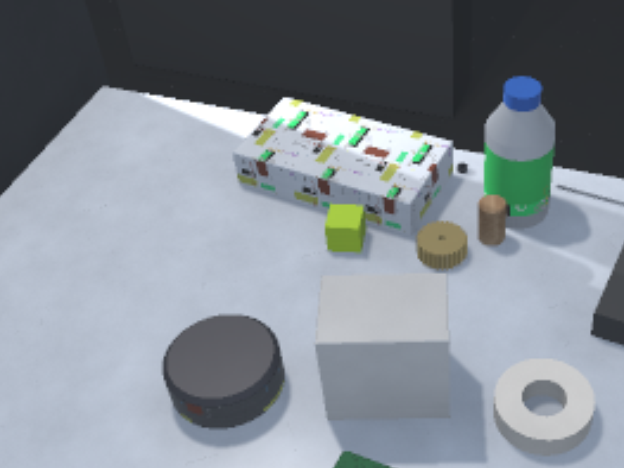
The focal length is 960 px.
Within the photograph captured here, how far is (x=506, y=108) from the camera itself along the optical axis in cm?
75.5

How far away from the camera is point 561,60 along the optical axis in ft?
7.203

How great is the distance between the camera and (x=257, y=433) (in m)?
0.695

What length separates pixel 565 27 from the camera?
229.4 centimetres

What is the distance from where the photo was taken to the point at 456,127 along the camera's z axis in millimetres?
2055

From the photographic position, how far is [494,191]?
0.799 metres

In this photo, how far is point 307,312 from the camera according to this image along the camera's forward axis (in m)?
0.773

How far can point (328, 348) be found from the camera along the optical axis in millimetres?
638

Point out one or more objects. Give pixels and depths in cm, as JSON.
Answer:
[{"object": "box", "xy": [345, 162], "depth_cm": 84.3}]
